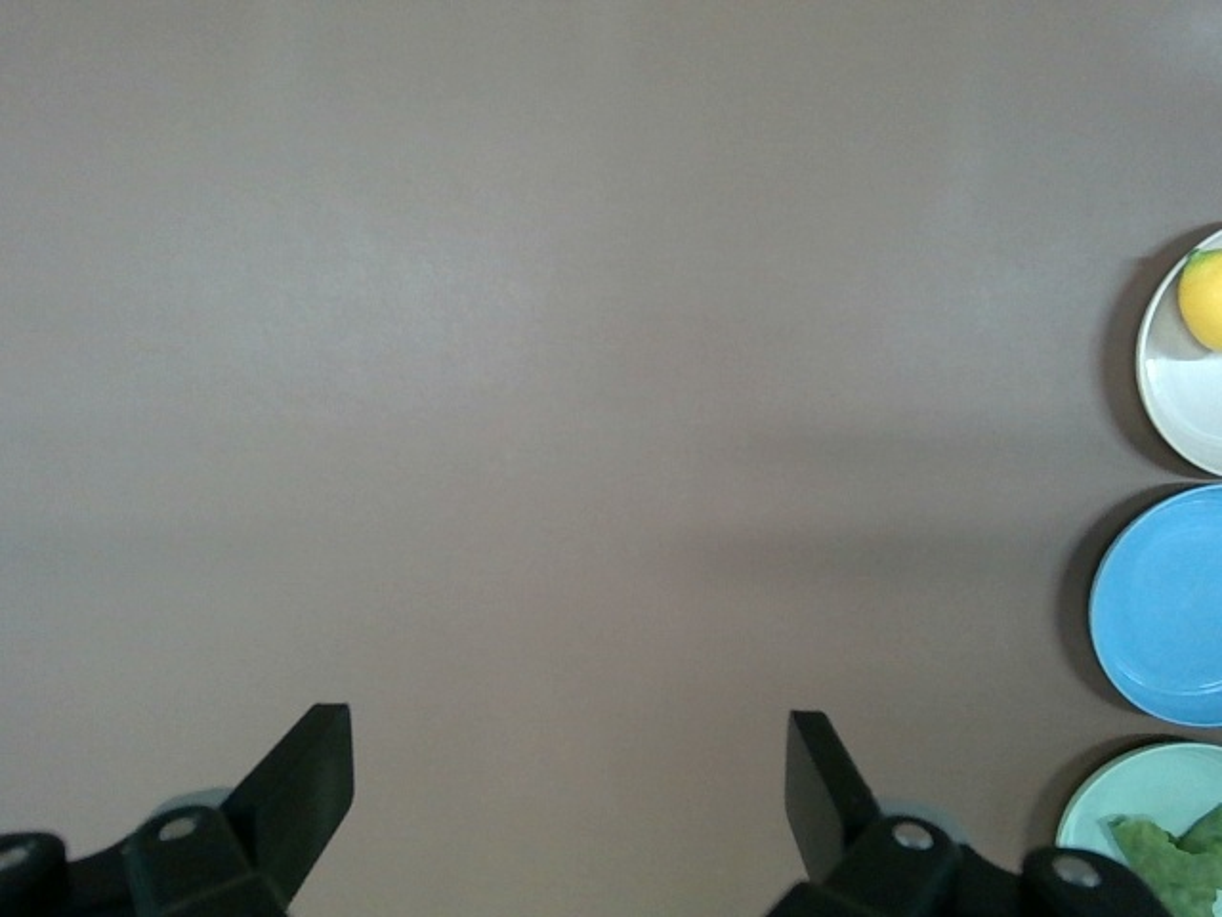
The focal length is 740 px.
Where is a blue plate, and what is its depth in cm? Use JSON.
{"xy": [1156, 597], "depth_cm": 58.3}
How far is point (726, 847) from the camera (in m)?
0.618
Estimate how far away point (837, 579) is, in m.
0.590
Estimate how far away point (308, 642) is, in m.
0.597
